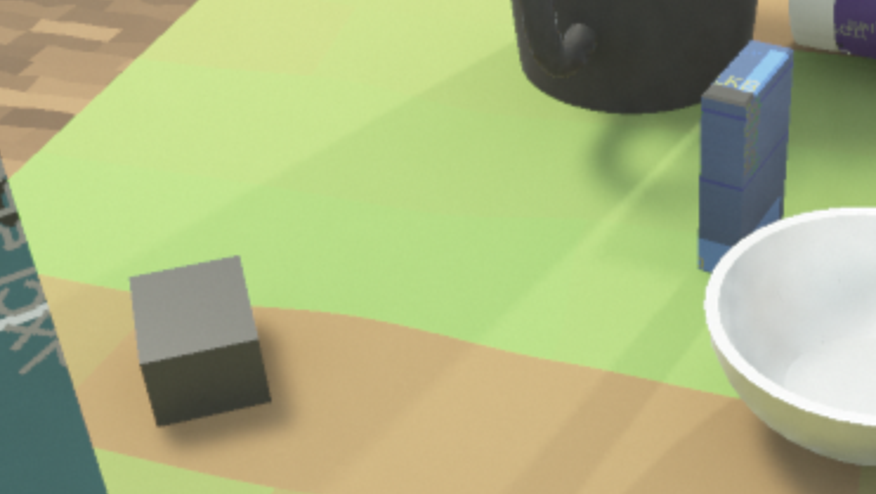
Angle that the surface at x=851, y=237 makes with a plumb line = 15 degrees
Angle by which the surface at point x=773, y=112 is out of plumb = 0 degrees
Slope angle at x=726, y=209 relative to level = 90 degrees
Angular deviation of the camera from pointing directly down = 54 degrees
